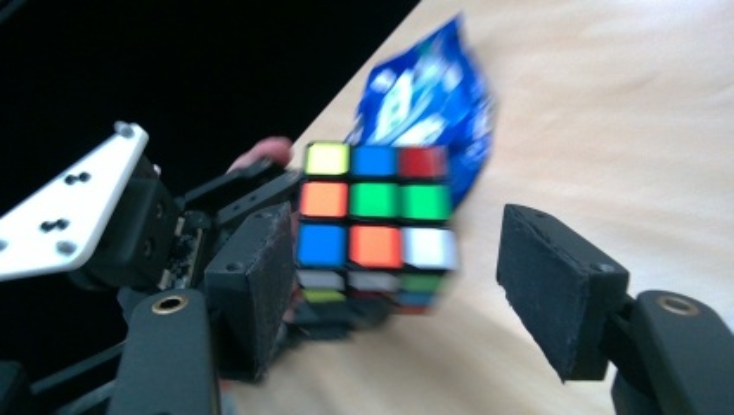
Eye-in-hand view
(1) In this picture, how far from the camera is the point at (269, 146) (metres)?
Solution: roughly 0.207 m
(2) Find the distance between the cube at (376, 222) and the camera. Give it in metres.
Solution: roughly 0.143 m
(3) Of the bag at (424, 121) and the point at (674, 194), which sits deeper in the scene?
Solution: the bag at (424, 121)
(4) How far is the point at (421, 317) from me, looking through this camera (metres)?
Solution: roughly 0.240 m
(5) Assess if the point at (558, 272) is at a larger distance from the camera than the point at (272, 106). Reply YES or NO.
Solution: NO
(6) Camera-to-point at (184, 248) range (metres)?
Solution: roughly 0.179 m
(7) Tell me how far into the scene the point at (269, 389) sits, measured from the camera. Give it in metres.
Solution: roughly 0.277 m
